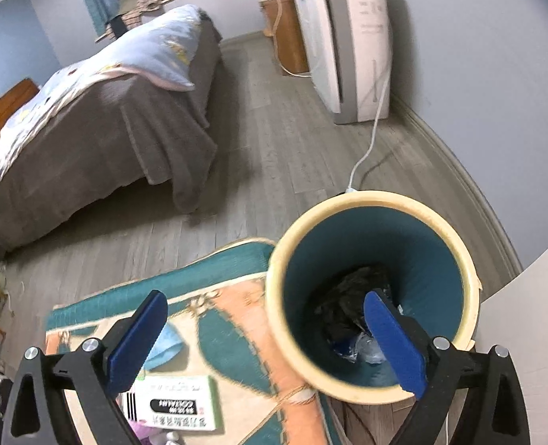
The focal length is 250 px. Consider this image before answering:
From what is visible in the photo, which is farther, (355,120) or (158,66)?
(355,120)

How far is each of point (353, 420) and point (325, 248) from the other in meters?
0.352

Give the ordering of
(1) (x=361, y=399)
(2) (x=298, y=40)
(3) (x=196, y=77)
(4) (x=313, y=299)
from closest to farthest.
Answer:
(1) (x=361, y=399) → (4) (x=313, y=299) → (3) (x=196, y=77) → (2) (x=298, y=40)

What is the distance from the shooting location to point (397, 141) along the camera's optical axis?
748 millimetres

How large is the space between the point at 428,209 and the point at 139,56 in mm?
749

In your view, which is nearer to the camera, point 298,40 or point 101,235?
point 101,235

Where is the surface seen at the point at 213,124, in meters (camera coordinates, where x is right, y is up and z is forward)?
(-0.279, 0.461, 1.061)

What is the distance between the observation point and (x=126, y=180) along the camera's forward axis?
66.1cm

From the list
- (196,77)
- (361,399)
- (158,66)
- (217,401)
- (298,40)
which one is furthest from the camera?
(298,40)

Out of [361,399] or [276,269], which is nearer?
[361,399]

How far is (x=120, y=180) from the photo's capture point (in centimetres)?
66.0

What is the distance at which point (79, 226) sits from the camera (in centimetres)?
86.4

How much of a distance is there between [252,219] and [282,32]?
1.094 meters

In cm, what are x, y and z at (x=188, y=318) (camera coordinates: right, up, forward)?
(-11.2, -12.7, 29.3)

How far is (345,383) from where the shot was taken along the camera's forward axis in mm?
191

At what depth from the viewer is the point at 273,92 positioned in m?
1.141

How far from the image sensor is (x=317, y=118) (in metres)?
0.915

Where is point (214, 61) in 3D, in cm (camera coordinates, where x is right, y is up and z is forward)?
(-39.4, 110.7, 138.4)

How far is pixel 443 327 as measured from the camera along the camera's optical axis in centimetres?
23.4

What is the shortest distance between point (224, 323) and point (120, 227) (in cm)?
73.1

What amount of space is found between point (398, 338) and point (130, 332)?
0.317 feet

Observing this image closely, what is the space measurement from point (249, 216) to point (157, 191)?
42.2cm

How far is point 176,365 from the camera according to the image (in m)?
0.262
